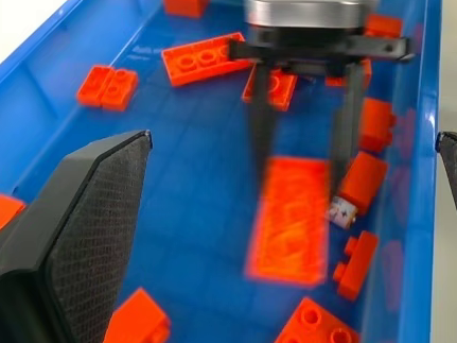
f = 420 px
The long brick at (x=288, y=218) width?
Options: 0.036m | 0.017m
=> 0.036m
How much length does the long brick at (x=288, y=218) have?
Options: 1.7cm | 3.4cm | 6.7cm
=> 6.7cm
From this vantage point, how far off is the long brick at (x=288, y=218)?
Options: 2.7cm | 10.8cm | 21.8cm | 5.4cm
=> 21.8cm
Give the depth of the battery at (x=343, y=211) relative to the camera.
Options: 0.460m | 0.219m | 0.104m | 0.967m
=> 0.219m
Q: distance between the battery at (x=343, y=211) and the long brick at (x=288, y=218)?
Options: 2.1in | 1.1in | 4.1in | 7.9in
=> 1.1in
